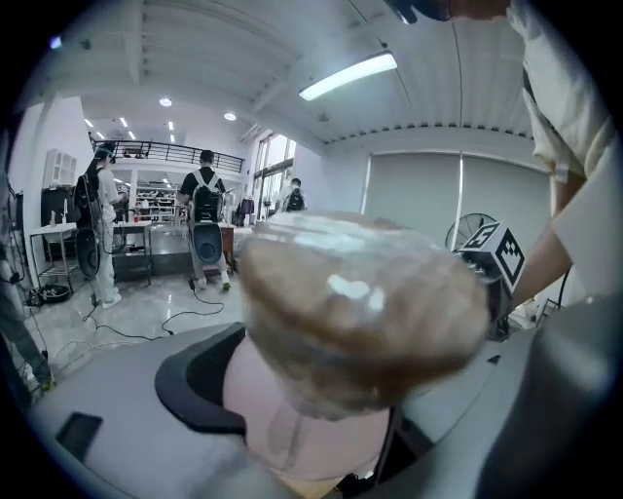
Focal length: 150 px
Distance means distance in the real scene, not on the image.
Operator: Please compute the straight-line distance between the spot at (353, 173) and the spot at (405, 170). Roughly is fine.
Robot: 1.1m
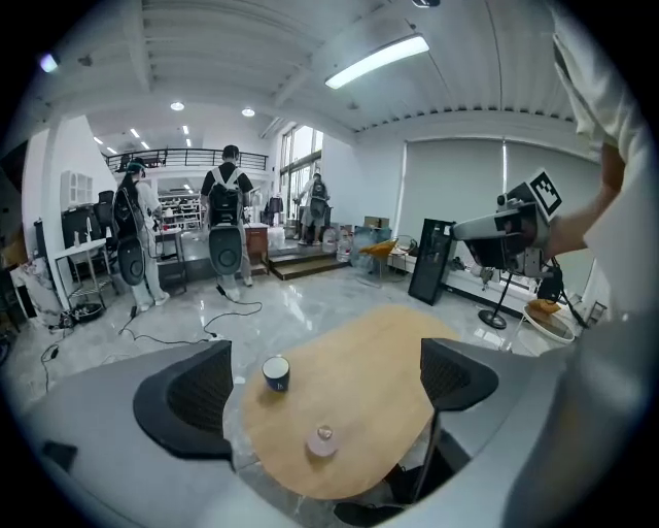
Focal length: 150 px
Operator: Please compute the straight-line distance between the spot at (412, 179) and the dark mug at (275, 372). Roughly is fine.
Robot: 3.5m
